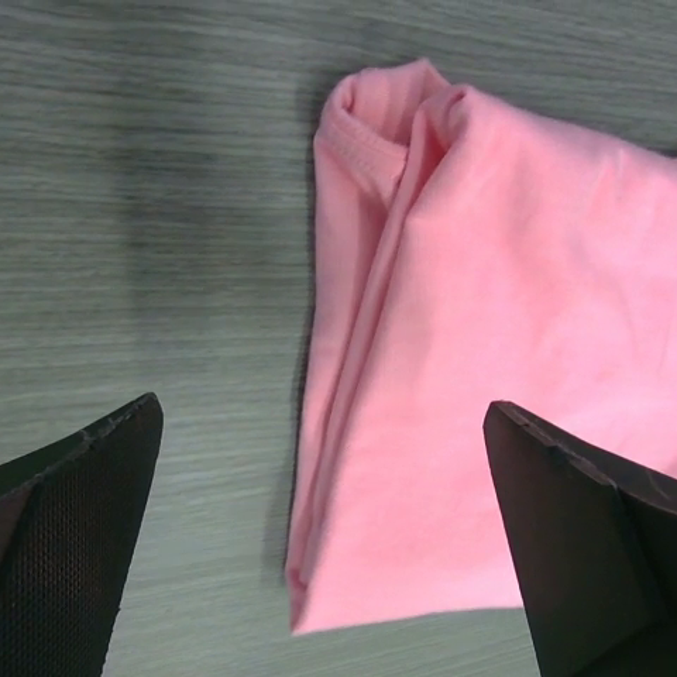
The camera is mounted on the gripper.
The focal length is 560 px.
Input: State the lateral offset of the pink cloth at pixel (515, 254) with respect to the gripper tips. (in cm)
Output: Something like 6.2 cm right.
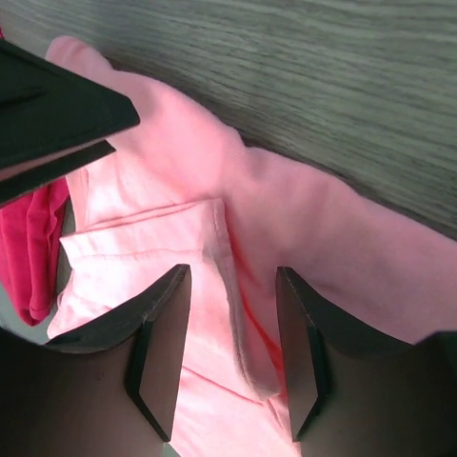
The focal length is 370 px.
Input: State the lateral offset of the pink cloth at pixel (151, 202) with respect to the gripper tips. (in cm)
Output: Something like 4.2 cm left.
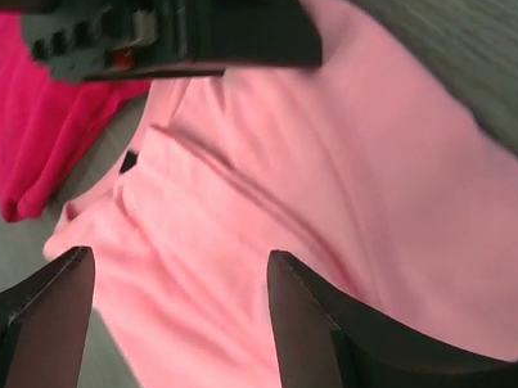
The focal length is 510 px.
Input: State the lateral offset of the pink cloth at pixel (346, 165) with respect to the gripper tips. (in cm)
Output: Something like 6.7 cm right.
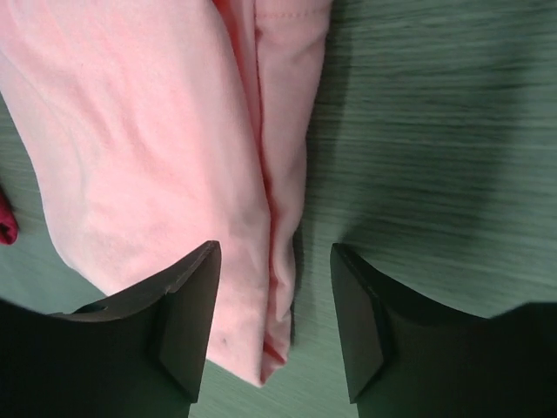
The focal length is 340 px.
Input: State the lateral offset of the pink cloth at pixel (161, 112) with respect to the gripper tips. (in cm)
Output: Something like 4.6 cm left.
